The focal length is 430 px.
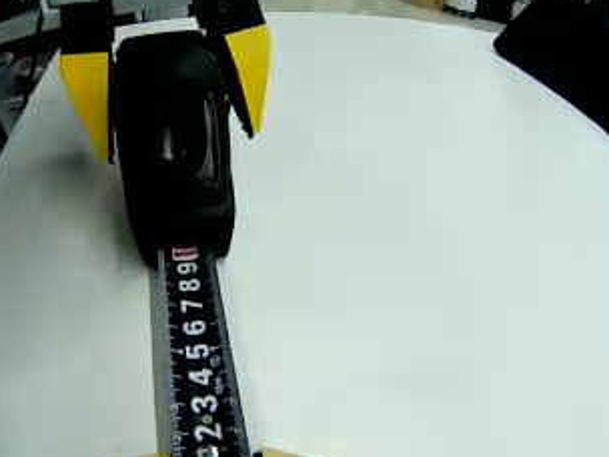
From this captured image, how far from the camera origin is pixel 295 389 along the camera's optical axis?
0.465ft

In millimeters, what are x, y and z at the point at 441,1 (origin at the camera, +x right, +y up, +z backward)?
(1504, 2261, -3729)

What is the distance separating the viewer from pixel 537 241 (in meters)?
0.222

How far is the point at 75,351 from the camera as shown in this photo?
0.138 metres

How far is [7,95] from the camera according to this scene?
42.03 inches

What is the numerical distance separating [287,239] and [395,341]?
0.225ft

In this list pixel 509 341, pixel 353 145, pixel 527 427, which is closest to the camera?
pixel 527 427

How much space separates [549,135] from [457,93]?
0.095 m

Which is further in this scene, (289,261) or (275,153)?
(275,153)

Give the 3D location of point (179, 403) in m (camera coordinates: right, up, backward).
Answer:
(-0.037, -0.055, -0.120)

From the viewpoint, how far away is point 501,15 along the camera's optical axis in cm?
389.1

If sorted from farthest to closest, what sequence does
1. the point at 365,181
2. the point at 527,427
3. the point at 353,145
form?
the point at 353,145 > the point at 365,181 > the point at 527,427

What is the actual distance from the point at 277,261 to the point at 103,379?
89 mm

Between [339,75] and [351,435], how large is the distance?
30.1 cm

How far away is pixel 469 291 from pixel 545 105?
32.8 centimetres

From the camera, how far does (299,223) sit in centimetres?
20.6

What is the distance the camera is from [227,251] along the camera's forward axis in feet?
0.572

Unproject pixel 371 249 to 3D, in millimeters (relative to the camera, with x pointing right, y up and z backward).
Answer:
(32, -9, -199)

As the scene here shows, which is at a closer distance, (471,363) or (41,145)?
(471,363)

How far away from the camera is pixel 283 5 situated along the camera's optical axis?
3.072 metres

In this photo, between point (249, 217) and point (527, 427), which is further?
point (249, 217)

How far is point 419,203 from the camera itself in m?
0.231

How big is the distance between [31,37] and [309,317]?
3.262 ft
